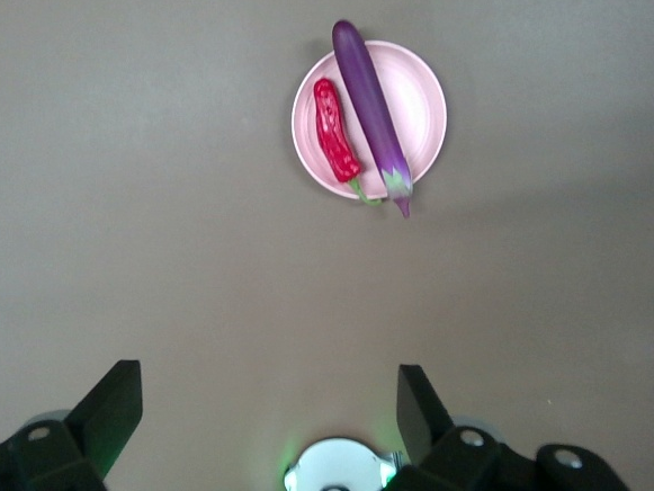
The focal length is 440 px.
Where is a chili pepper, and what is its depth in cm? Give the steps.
Position in the image: (345, 164)
Edges: (315, 84), (359, 197)
Size in pixels = sqrt((359 - 315)^2 + (197 - 84)^2) = 121 px
Actual size ≈ 15.8 cm
Depth = focal length * actual size / size in pixels = 440 * 15.8 / 121 = 57.5 cm
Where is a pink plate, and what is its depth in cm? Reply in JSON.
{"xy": [410, 85], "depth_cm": 56.2}
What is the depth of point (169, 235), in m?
0.65
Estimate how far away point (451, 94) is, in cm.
57.0
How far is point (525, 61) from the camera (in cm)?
55.3
